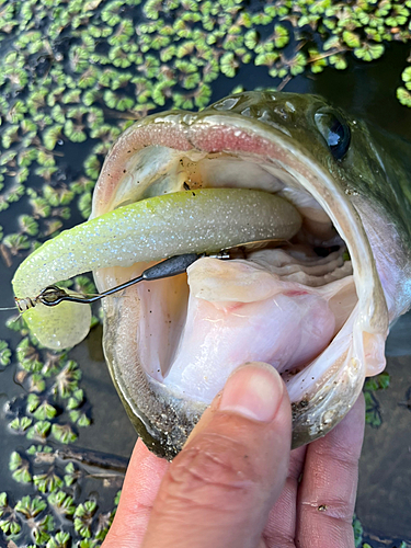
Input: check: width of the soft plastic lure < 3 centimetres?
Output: Yes.
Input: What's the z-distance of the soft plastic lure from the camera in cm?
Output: 14.4
